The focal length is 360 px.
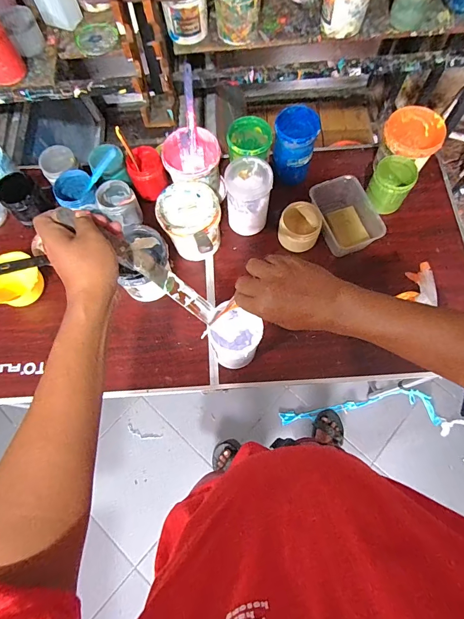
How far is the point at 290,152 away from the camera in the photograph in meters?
0.794

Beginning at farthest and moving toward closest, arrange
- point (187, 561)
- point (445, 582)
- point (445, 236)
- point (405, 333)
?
point (445, 236), point (405, 333), point (187, 561), point (445, 582)

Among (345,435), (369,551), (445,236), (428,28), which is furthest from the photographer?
(345,435)

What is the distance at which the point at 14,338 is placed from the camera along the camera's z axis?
0.787m

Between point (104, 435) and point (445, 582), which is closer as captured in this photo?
point (445, 582)

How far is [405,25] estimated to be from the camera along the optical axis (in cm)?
93.4

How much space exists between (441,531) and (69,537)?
29.0cm

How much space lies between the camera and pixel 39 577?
0.841 feet

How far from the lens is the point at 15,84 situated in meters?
0.913

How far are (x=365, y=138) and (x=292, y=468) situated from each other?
1.660 m

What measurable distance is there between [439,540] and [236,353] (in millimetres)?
412

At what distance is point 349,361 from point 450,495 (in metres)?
0.916

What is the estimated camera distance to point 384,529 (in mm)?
266

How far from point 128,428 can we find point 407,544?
123.9cm

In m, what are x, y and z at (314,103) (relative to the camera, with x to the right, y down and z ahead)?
(0.376, -0.941, 1.653)

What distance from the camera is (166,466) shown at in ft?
4.313

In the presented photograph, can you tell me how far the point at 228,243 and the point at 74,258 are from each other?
53.5 centimetres

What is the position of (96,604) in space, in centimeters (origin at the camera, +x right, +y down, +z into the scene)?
(-42.0, 91.6, 112.5)

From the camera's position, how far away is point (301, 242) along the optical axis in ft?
2.595

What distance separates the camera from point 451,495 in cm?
126.6

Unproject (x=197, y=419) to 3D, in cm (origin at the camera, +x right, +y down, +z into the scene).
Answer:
(-13.1, 41.6, 137.0)

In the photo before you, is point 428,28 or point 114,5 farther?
point 428,28

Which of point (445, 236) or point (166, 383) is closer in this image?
point (166, 383)
